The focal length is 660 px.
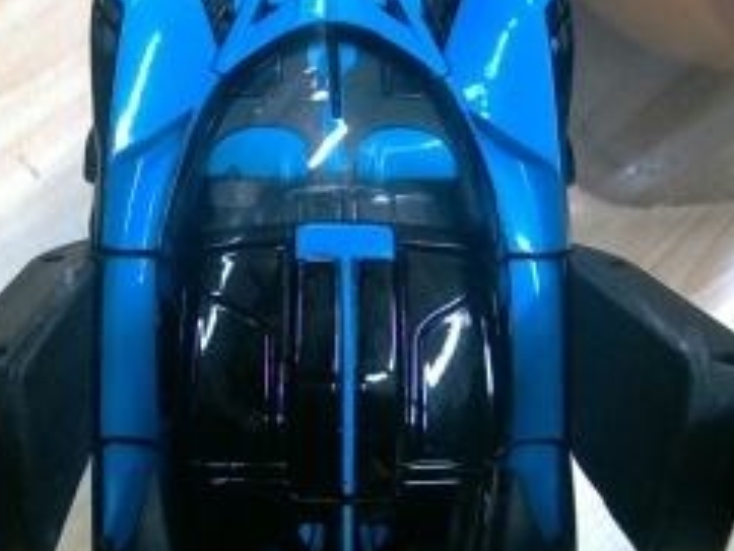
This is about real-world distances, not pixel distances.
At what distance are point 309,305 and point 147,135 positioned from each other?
29 millimetres

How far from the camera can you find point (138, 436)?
76 millimetres

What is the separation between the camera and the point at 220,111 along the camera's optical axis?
78 millimetres

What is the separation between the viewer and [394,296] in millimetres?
76

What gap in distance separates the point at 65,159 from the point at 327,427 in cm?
20.7

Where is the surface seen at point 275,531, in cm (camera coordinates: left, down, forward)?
(1.0, 2.8, 7.3)

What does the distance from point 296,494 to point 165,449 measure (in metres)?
0.017

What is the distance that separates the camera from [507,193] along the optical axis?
0.083m

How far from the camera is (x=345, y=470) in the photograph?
0.239 ft

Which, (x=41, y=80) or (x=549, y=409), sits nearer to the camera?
(x=549, y=409)

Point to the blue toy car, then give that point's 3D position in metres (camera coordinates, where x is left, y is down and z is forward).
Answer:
(333, 275), at (0.004, 0.000, 0.074)

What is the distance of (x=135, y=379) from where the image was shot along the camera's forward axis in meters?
0.076

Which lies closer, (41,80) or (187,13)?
(187,13)

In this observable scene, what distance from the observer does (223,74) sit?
78mm

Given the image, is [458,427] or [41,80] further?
[41,80]

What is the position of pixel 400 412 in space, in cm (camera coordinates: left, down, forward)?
(-0.3, 1.5, 7.5)

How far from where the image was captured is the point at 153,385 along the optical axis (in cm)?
7.7
